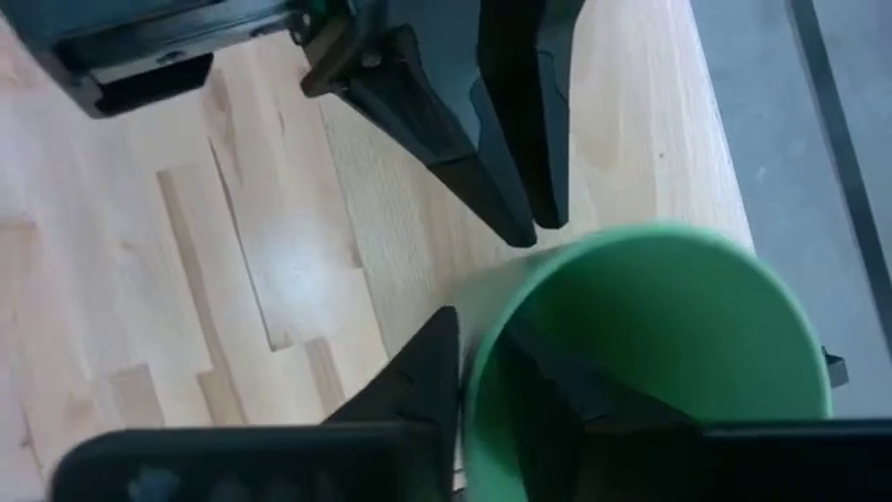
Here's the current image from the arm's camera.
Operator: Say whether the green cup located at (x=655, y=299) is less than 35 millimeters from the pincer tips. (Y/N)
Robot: N.
